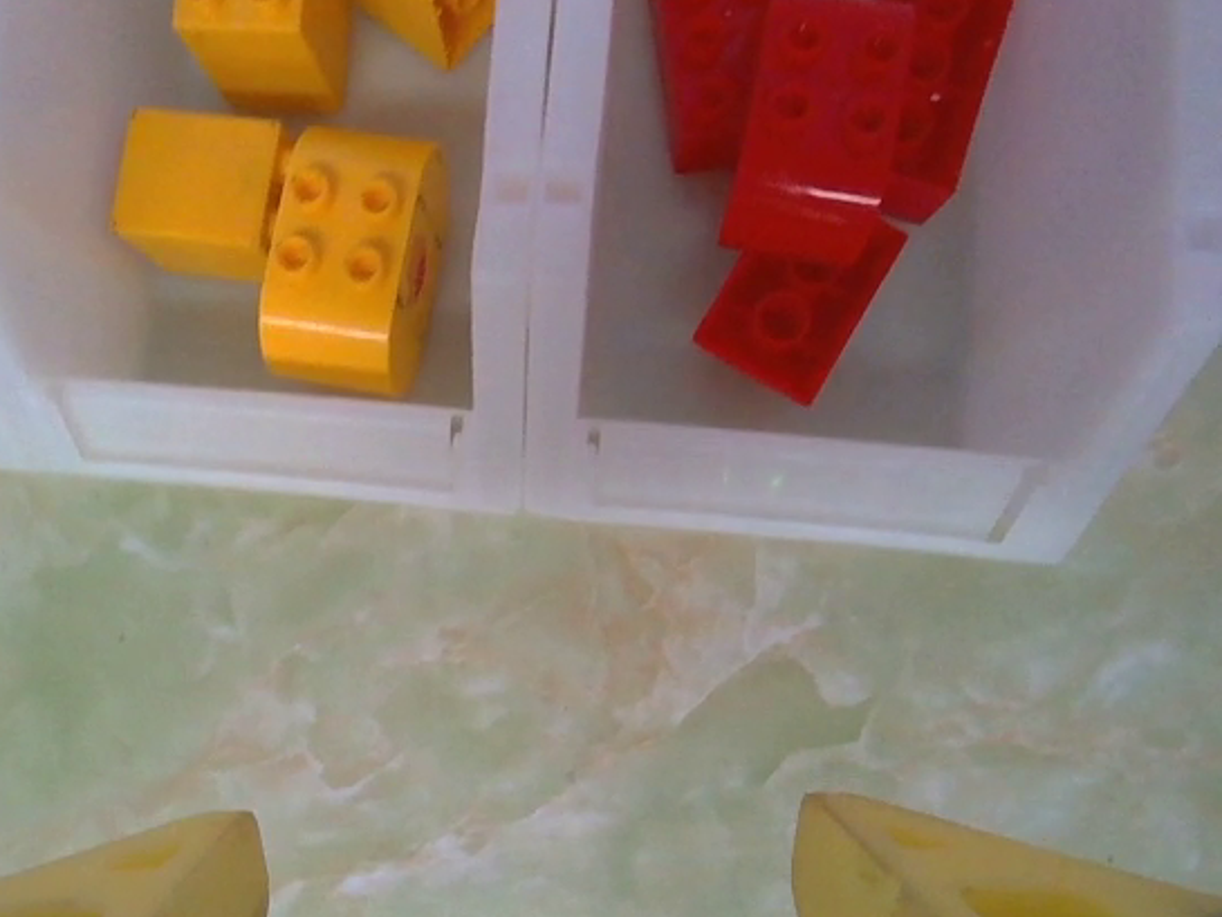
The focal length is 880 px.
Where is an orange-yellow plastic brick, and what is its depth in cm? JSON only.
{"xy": [198, 187], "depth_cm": 21.0}
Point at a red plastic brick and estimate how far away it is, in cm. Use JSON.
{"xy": [826, 113], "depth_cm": 18.7}
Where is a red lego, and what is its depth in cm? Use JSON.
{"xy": [707, 5], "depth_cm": 21.7}
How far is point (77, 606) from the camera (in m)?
0.240
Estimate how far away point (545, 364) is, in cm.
16.9
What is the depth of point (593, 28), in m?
0.159
